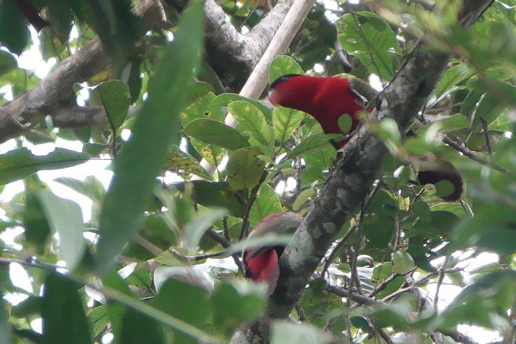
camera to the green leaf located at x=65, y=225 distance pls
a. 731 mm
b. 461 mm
a. 731 mm
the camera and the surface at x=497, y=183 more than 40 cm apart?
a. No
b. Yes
b. Yes
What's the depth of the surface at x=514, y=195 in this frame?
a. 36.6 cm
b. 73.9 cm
b. 73.9 cm
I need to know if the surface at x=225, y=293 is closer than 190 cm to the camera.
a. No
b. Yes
b. Yes
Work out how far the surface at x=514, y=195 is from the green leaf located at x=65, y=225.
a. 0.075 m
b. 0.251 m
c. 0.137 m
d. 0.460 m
d. 0.460 m
